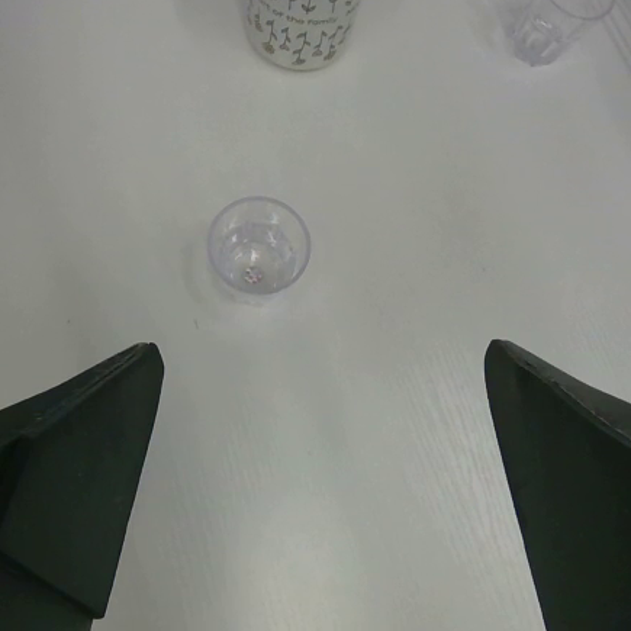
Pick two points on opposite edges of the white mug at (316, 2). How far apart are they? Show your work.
Actual size ≈ 8.5 cm
Edges: (247, 2), (360, 2)
Size in pixels = 360 - 247 = 113 px
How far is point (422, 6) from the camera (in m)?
0.50
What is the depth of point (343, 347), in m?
0.41
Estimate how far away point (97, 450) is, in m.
0.11
